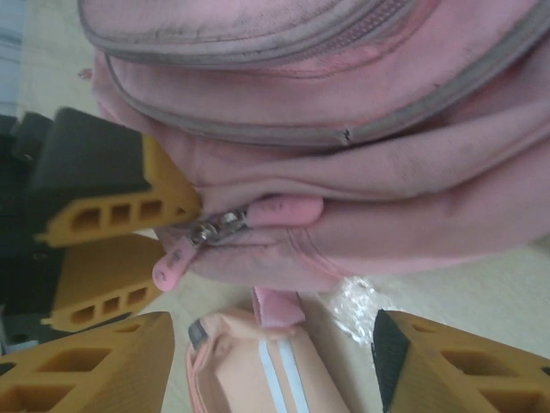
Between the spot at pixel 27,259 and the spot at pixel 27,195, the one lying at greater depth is the spot at pixel 27,259.
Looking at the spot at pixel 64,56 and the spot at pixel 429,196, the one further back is the spot at pixel 64,56.
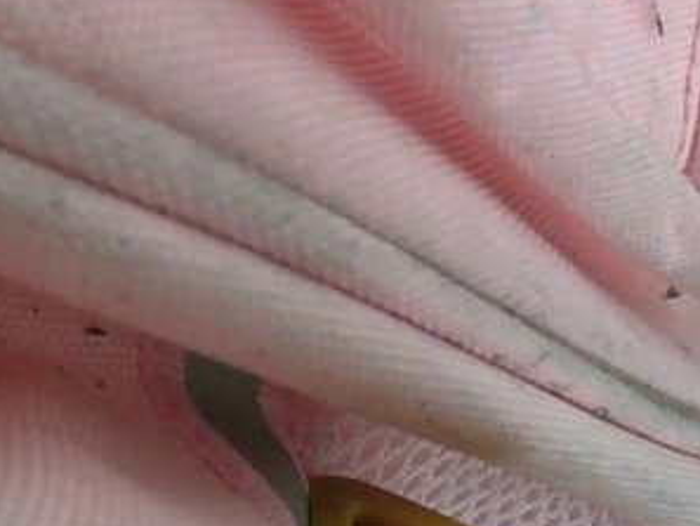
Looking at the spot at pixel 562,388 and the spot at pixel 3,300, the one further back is the spot at pixel 562,388.
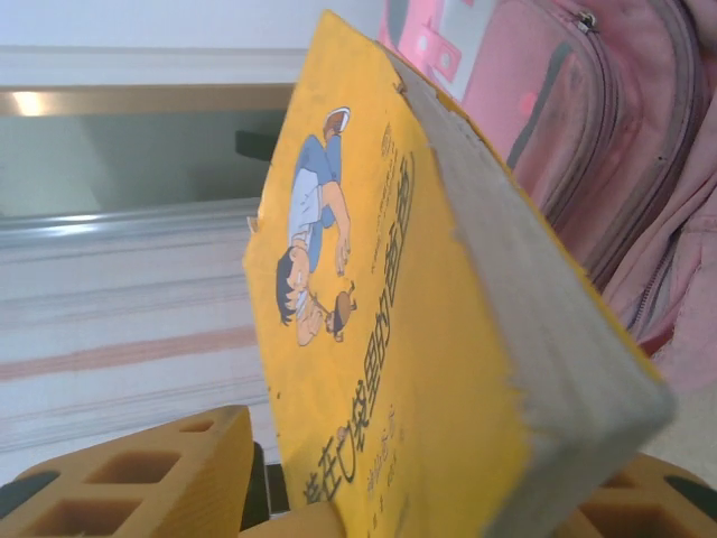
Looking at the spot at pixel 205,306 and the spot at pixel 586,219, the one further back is the spot at pixel 205,306.
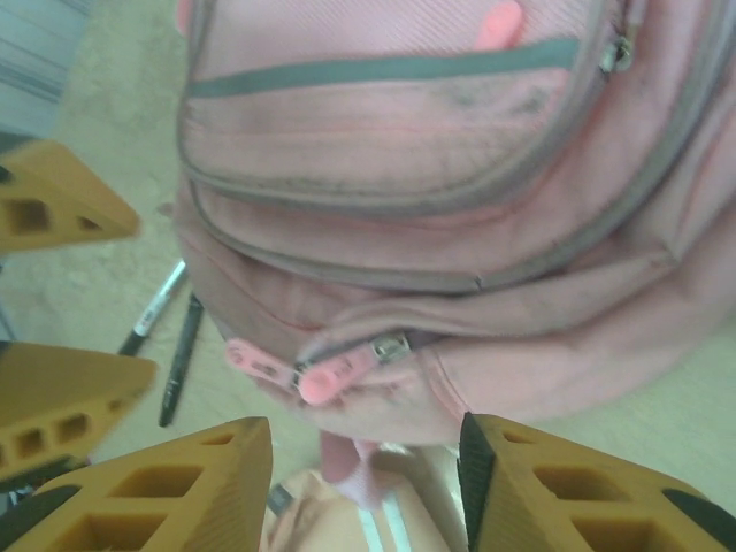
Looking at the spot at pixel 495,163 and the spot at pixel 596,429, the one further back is the spot at pixel 596,429.
